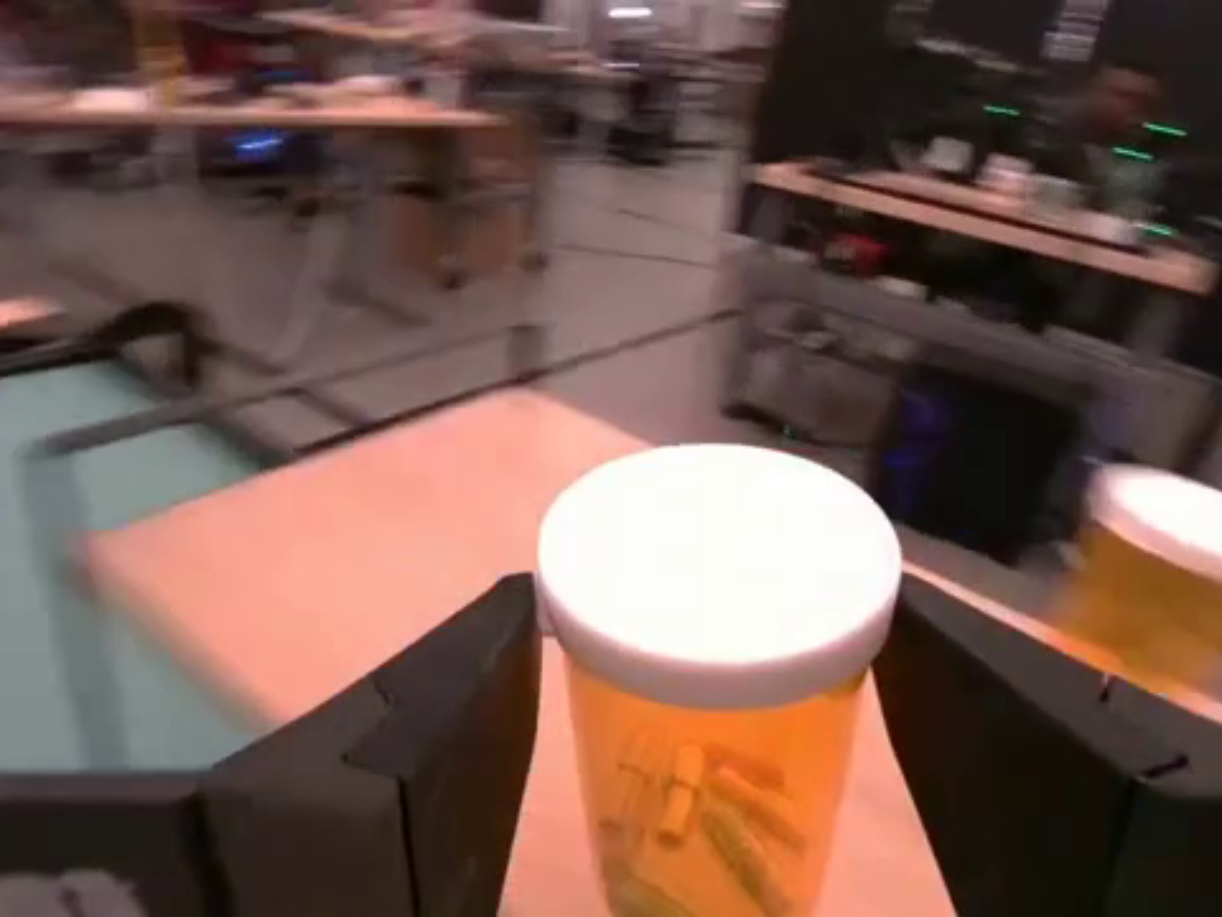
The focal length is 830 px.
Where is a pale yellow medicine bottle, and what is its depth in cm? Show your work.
Location: (716, 548)
Opposite edges: (571, 681), (861, 681)
Apparent span = 861 - 571 = 290 px
Physical span ≈ 3.4 cm
Distance from the camera = focal length × physical span / apparent span = 830 × 3.4 / 290 = 9.7 cm
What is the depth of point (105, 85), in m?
2.209
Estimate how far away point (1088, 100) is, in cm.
219.1
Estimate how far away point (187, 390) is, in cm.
60.8
